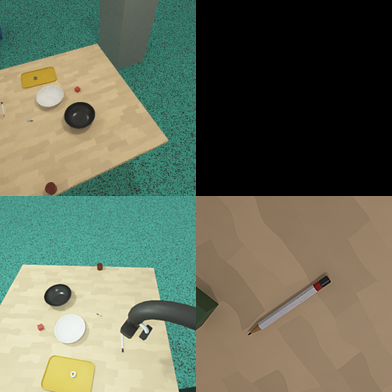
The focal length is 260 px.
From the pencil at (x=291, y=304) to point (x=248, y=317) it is 65 mm.
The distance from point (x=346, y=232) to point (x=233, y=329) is 204 mm.
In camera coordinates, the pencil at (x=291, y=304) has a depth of 345 mm.
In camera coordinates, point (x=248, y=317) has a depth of 364 mm.
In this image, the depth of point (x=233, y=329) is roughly 370 mm.
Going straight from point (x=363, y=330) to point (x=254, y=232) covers 198 mm.
